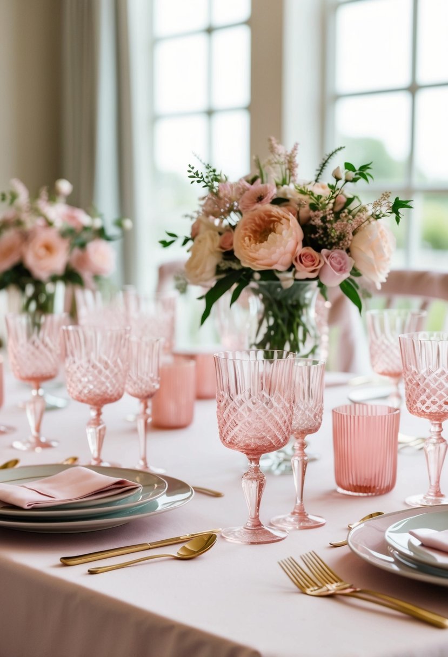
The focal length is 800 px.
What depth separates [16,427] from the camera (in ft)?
5.01

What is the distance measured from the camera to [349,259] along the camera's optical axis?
49.6 inches

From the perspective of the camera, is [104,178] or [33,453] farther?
[104,178]

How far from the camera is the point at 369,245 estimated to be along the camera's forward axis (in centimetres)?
127

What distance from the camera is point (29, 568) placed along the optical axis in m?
0.83

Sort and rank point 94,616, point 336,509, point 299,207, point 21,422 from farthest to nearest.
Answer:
point 21,422 → point 299,207 → point 336,509 → point 94,616

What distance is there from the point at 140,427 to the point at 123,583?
47cm

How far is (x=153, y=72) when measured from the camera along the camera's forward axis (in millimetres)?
4316

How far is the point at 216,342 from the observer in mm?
4109

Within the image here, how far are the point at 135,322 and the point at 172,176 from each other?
2.66 metres

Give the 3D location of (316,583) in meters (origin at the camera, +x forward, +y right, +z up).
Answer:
(0.77, 0.09, -0.24)

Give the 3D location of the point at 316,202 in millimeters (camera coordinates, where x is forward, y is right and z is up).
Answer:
(1267, 146, 199)

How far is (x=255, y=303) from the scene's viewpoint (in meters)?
1.36

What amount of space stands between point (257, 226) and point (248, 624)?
0.72 m

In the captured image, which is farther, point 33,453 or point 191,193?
point 191,193

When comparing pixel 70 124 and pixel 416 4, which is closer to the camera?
pixel 416 4

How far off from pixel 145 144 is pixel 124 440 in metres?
3.16

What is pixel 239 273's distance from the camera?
4.34 ft

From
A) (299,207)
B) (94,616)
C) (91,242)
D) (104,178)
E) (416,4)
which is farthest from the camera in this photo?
(104,178)

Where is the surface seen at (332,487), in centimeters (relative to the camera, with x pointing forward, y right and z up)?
(113, 15, -22)

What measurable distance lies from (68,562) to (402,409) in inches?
39.4

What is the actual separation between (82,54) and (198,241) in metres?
3.21

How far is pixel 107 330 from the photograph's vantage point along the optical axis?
48.5 inches
